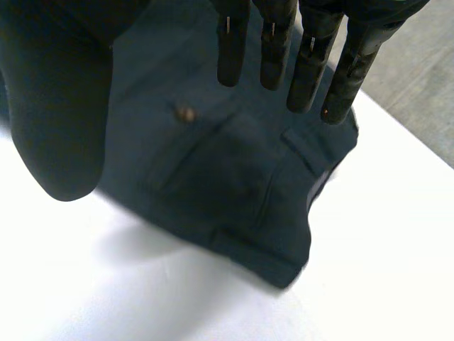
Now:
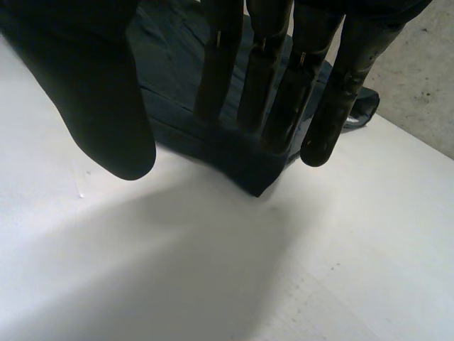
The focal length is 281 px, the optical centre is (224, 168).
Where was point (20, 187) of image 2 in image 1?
[123, 263]
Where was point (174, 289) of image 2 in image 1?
out of view
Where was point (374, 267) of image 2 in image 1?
out of view
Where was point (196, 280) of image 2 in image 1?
out of view
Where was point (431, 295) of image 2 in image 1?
out of view
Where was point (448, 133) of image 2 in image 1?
out of view
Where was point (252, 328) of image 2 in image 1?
out of view
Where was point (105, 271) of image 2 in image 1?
out of view
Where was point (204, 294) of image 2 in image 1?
out of view
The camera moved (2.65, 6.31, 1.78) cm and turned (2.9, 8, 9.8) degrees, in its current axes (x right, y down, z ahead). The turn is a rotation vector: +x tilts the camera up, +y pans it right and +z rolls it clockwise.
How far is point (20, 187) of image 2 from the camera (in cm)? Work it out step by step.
In image 1: (123, 263)
Lens distortion: small
Without the rotation = (123, 263) rotated by (-2.9, -8, -9.8) degrees = (94, 306)
Parallax in y = 306 − 187 = 119 px
Pixels from centre = 306 − 168 = 138 px
Depth = (focal length × move down − pixels from centre × move ahead) ÷ parallax = (281 × 6.31 − 138 × 1.78) ÷ 119 = (1773.11 − 245.64) ÷ 119 = 1527.47 ÷ 119 = 12.8 cm
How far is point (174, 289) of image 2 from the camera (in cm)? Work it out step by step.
In image 1: out of view, so can't triangulate
Depth by eye ≈ 11.7 cm
